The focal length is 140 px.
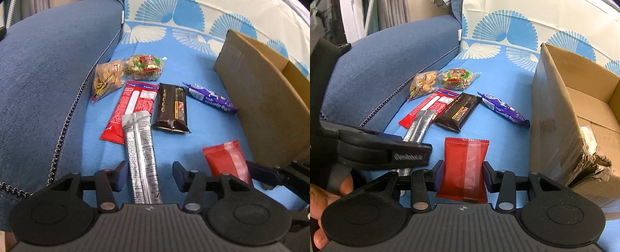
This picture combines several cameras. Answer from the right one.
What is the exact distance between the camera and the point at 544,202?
0.054 m

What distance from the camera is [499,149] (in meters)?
0.228

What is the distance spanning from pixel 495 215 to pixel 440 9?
942 mm

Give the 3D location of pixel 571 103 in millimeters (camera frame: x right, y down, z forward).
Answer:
(94, -23, 100)

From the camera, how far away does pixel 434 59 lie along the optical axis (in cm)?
39.4

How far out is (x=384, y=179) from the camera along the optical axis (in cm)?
7.9

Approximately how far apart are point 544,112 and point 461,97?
171 mm

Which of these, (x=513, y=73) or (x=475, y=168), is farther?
(x=513, y=73)

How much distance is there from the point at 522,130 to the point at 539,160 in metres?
0.104

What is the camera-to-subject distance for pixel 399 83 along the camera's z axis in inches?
11.41

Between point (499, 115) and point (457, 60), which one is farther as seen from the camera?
point (457, 60)

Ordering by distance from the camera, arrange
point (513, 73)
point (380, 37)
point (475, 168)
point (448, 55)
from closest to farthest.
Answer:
point (475, 168), point (380, 37), point (513, 73), point (448, 55)

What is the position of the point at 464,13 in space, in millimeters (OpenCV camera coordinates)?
(2, -485, 458)

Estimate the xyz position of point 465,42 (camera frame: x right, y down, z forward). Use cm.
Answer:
(0.6, -38.0, 54.4)

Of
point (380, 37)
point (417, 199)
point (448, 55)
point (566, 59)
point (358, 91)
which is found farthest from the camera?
point (448, 55)

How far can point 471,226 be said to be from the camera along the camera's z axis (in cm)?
4.5

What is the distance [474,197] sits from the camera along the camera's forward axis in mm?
127

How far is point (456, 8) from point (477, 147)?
2.022ft

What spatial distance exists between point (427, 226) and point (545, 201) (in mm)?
53

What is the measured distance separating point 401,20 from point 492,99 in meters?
0.886

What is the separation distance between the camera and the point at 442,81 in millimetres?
338

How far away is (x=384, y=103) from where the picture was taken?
25.8 centimetres

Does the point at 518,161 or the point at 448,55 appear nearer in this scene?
the point at 518,161
